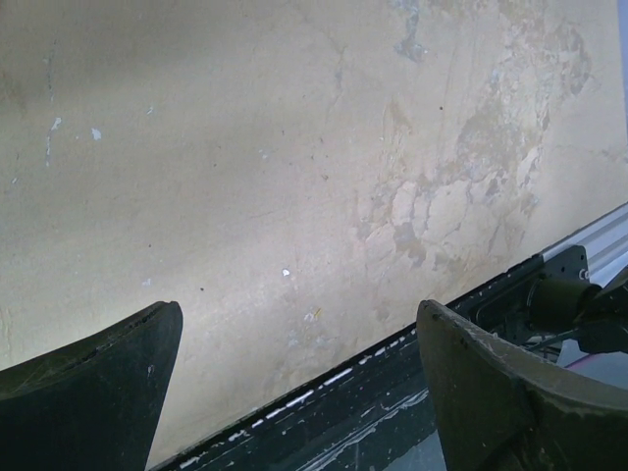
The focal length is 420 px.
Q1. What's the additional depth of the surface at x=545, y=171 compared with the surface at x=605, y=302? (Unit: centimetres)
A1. approx. 10.2 cm

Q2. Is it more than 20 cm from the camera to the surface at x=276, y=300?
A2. yep

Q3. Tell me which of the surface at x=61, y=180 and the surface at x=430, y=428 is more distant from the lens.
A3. the surface at x=430, y=428

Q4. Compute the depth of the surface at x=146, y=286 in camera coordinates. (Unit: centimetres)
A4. approx. 29.0 cm

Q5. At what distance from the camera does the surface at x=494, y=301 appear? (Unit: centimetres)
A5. approx. 44.5 cm

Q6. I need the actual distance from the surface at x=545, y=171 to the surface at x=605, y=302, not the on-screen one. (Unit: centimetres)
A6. approx. 17.0 cm

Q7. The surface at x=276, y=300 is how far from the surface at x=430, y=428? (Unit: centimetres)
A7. approx. 21.9 cm

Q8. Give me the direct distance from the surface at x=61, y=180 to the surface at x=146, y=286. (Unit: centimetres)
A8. approx. 8.5 cm

